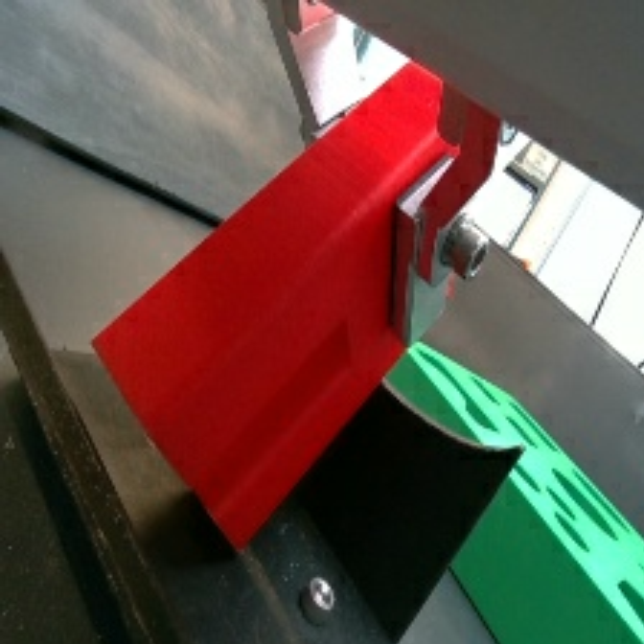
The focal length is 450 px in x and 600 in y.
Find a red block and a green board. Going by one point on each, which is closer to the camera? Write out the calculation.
Red block: at (245, 357), depth ≈ 9.9 cm
Green board: at (608, 639), depth ≈ 18.7 cm
Depths: 9.9 < 18.7
Closer: red block
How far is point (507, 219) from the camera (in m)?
2.159
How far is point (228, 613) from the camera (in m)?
0.121
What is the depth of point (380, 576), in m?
0.159
